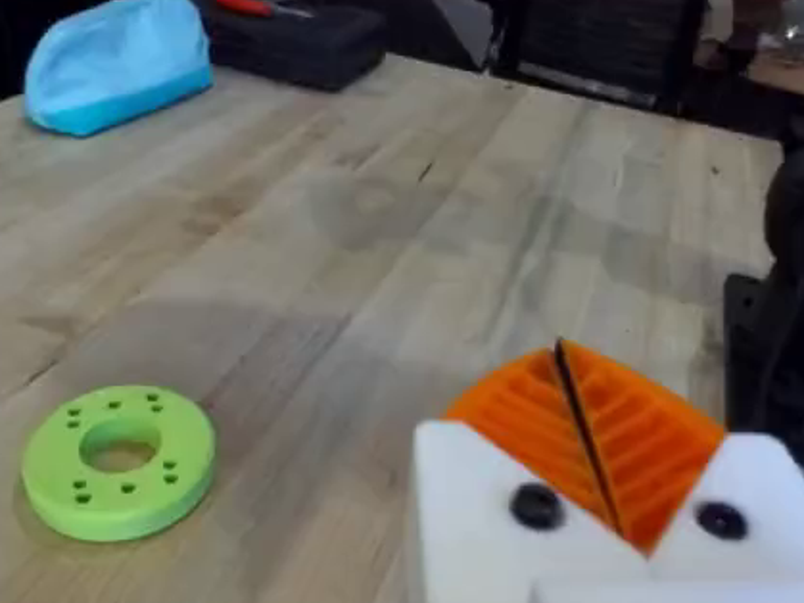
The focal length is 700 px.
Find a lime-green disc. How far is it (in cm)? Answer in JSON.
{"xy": [102, 506], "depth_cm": 31.0}
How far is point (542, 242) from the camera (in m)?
0.587
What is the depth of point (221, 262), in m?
0.510
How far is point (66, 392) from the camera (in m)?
0.389
